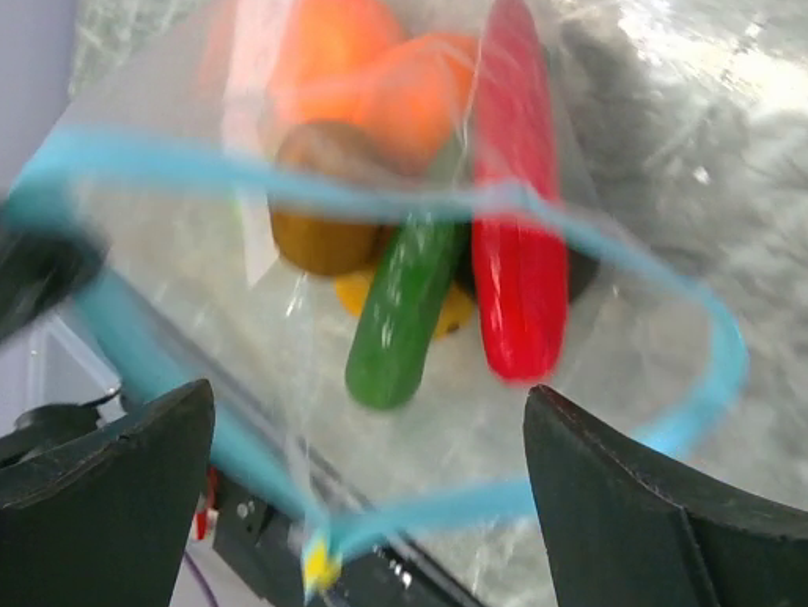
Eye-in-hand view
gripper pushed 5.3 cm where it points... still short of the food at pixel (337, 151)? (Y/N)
Y
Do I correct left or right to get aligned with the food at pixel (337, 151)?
left
